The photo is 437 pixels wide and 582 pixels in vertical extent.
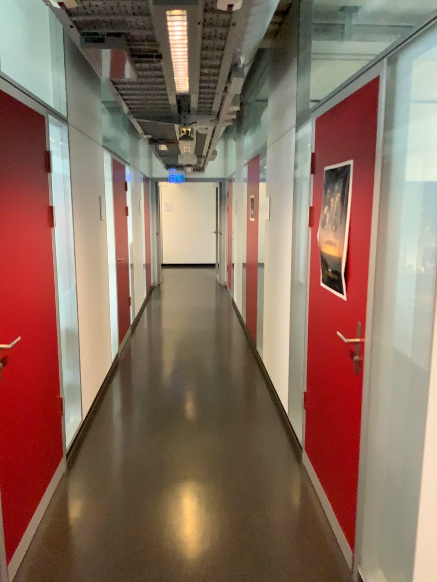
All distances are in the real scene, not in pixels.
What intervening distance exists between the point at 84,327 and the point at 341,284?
80.7 inches

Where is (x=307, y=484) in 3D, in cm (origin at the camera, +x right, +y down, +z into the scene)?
(52, 116, 278)

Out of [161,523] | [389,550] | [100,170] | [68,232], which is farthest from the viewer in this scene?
[100,170]

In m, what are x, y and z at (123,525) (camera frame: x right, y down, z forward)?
(-0.48, 1.23, 2.44)

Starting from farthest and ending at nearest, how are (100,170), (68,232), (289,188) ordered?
1. (100,170)
2. (289,188)
3. (68,232)

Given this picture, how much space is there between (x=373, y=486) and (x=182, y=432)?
1781 mm

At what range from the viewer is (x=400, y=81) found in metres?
1.68

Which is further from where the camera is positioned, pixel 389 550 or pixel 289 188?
pixel 289 188

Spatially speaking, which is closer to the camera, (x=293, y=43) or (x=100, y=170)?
(x=293, y=43)

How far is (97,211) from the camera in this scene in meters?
3.95

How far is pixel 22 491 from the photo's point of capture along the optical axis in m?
2.23

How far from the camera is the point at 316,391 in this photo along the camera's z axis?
2672mm

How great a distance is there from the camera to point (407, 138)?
5.64 ft

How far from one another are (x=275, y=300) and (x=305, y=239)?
0.94m

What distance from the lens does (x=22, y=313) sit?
2.21 meters

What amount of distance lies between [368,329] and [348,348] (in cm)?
21

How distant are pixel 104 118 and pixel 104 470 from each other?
2.91m

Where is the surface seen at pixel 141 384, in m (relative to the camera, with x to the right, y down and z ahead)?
(-0.70, 0.91, 4.36)

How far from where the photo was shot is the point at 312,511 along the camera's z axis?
2.54 m

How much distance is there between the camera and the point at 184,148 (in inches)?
194

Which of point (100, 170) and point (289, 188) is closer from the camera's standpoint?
point (289, 188)

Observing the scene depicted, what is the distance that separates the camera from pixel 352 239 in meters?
2.05

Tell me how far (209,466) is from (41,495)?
1.00m
